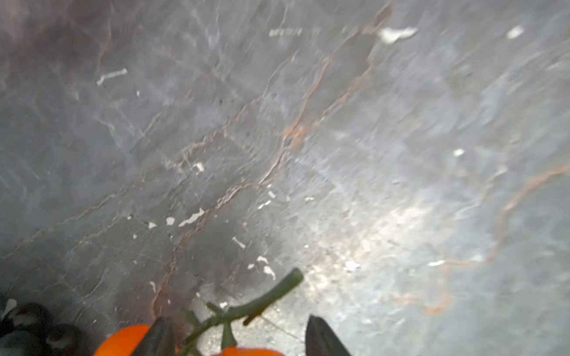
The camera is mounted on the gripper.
Find the distance between point 18,343 and point 193,8. I need it in metres. No need to be exact.

0.15

If you stretched a string from point 177,160 straight to point 197,308, how long would it be, in metres? No need to be exact.

0.07

Quick one: depth of point 193,8, in metres? No need to be exact.

0.13

